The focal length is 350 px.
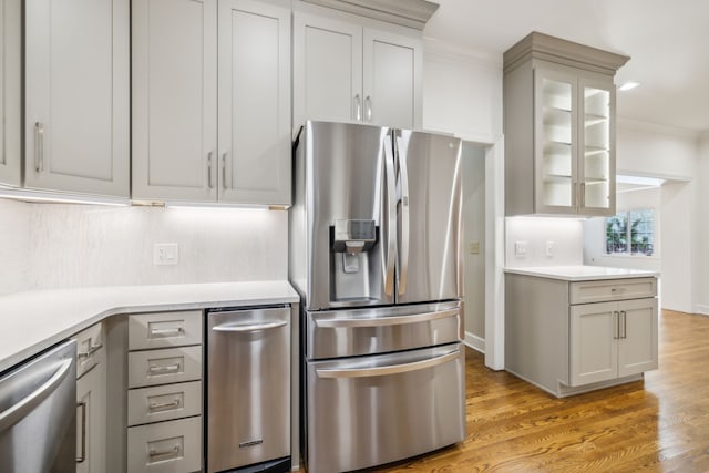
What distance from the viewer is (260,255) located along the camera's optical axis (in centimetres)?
228

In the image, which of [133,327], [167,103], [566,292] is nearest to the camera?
[133,327]

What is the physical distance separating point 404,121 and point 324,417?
1806 mm

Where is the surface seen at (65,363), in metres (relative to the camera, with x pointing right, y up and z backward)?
(-0.94, -0.41, -1.12)

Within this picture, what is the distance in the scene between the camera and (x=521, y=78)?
9.52 ft

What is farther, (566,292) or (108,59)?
(566,292)

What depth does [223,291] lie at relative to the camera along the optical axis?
1880mm

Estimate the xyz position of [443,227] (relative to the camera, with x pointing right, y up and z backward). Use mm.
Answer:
(489, 49, -1895)

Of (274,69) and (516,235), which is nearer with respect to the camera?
(274,69)

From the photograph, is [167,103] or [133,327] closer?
[133,327]

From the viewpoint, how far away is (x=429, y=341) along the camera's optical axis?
186 centimetres

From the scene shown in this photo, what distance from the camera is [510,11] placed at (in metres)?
2.43

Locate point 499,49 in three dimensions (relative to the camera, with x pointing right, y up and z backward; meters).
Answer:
(1.23, 1.59, -2.94)

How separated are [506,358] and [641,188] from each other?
21.5 ft

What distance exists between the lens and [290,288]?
79.4 inches

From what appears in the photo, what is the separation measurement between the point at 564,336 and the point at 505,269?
0.72 metres

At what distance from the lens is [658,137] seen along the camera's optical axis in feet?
15.9

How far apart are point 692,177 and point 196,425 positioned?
6948 mm

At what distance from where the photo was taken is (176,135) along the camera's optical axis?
72.1 inches

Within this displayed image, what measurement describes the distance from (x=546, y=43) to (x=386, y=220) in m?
2.23

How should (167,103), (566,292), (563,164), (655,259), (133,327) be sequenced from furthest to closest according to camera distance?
(655,259) → (563,164) → (566,292) → (167,103) → (133,327)

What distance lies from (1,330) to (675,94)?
5.72m

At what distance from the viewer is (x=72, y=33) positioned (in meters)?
1.49
